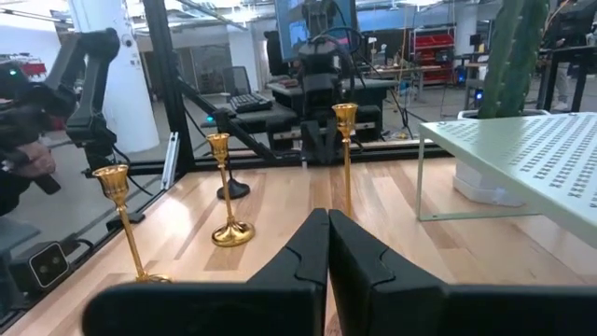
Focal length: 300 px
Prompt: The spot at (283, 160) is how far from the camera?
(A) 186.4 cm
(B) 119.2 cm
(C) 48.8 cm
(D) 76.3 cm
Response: D

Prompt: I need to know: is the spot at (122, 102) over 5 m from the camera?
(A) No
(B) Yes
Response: A

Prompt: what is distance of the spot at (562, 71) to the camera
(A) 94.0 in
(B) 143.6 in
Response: B

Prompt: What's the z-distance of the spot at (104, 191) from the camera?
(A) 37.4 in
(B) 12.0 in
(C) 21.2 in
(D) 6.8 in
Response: B

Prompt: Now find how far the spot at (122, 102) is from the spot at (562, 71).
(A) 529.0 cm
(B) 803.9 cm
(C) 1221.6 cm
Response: A

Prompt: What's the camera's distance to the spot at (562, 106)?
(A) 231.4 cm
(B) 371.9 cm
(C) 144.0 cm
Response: B

